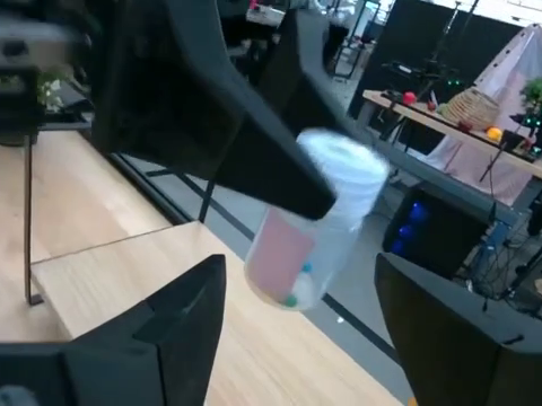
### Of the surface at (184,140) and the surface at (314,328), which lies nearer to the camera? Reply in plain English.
Checking the surface at (184,140) against the surface at (314,328), the one with less depth is the surface at (184,140).

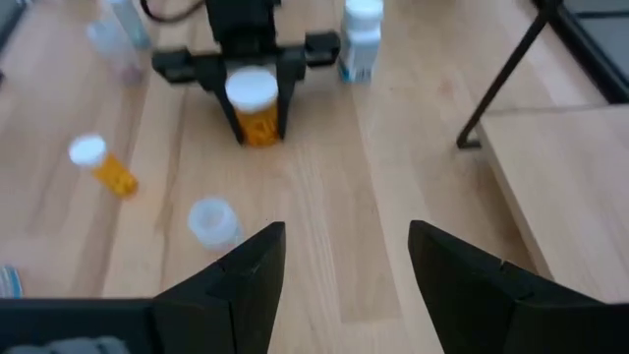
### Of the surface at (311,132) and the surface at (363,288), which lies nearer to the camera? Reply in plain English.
Checking the surface at (311,132) against the surface at (363,288), the one with less depth is the surface at (363,288).

